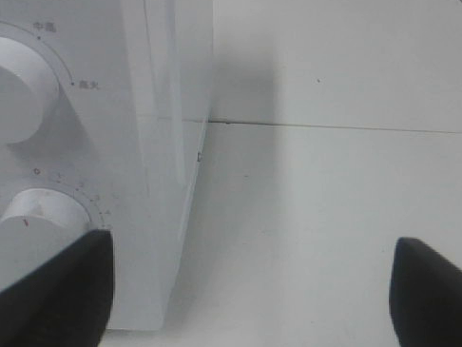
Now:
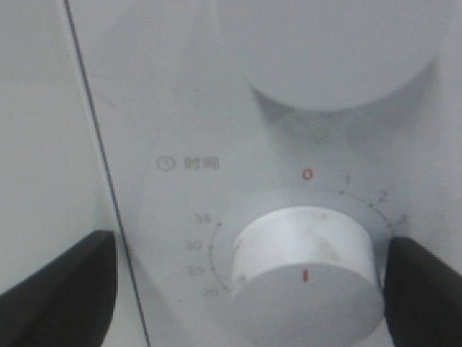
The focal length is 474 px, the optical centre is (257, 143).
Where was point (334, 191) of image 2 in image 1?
[54, 181]
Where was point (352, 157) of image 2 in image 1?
[56, 163]
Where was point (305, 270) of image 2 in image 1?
[24, 219]
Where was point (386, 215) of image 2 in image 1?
[87, 195]
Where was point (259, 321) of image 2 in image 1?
[13, 247]
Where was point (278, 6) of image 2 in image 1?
out of view
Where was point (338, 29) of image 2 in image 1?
out of view
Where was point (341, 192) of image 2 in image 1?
[58, 181]
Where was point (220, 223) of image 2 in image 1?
out of view
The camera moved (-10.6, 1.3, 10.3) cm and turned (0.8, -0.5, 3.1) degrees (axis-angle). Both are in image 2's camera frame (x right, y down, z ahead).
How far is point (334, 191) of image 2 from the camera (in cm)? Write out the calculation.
Same point in image 1: (54, 181)
Lens distortion: small
Without the rotation = (54, 181) rotated by (-0.8, 0.5, -3.1) degrees = (61, 198)
Parallax in x = 61 - 334 = -273 px
Pixels from centre = 61 - 257 = -196 px
Depth = (focal length · move right - pixels from centre · move ahead) / parallax = (474 · (-10.6) - (-196) · 10.3) / (-273) = (-5024.4 - (-2018.8)) / (-273) = -3005.6 / (-273) = 11.0 cm
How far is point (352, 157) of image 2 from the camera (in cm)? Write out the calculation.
Same point in image 1: (56, 163)
Lens distortion: small
Without the rotation = (56, 163) rotated by (-0.8, 0.5, -3.1) degrees = (62, 180)
Parallax in x = 62 - 352 = -290 px
Pixels from centre = 62 - 257 = -195 px
Depth = (focal length · move right - pixels from centre · move ahead) / parallax = (474 · (-10.6) - (-195) · 10.3) / (-290) = (-5024.4 - (-2008.5)) / (-290) = -3015.9 / (-290) = 10.4 cm
